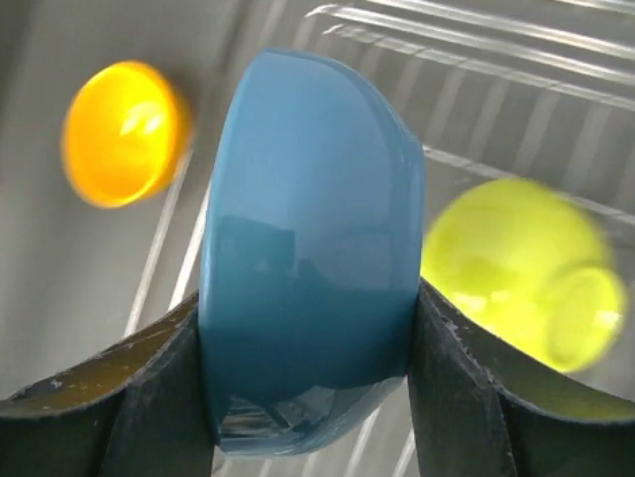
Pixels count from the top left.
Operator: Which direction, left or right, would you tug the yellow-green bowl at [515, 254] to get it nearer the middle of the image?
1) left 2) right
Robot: 1) left
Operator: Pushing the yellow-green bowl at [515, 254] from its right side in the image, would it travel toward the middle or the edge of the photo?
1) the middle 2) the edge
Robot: 1) the middle
